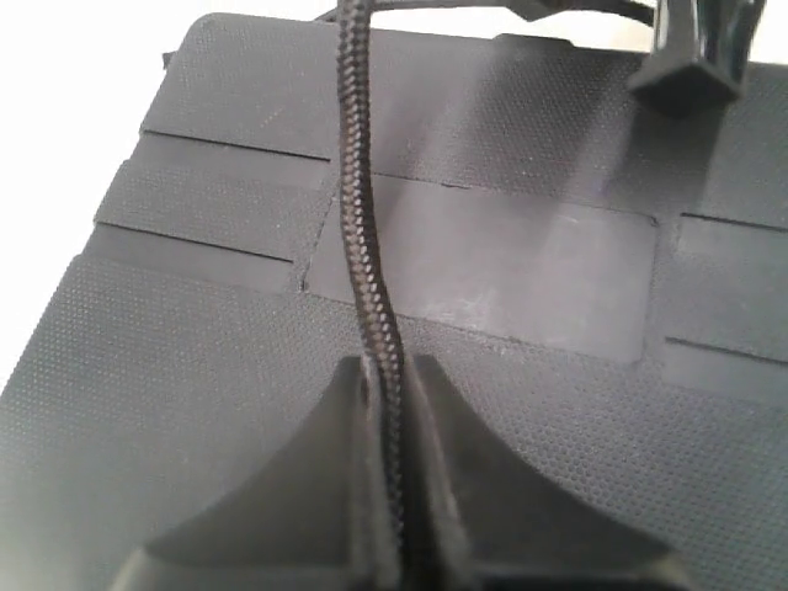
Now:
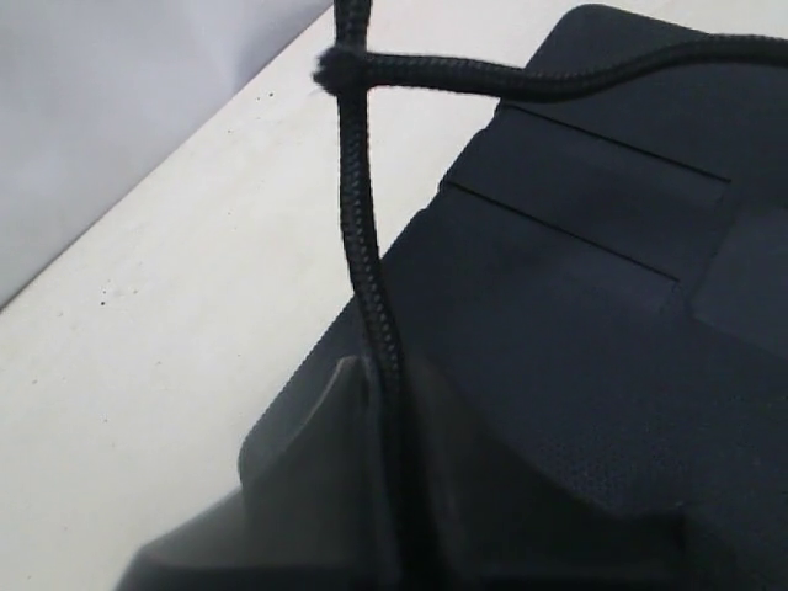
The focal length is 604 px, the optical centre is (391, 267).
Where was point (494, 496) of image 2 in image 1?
on the gripper
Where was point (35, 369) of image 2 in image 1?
out of view
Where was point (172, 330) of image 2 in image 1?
out of view
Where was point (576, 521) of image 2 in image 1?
on the gripper
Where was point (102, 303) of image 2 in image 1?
out of view
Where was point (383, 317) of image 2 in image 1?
moved
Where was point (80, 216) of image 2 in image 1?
out of view
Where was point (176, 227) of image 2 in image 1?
out of view
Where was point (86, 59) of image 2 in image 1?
out of view
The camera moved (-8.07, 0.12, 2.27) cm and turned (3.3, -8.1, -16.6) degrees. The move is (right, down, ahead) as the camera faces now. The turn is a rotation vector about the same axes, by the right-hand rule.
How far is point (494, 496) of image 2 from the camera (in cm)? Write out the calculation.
In image 1: it moves with the camera, so can't triangulate
Estimated depth ≈ 6.8 cm
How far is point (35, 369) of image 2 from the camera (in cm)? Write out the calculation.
In image 1: out of view, so can't triangulate
Estimated depth ≈ 26.8 cm
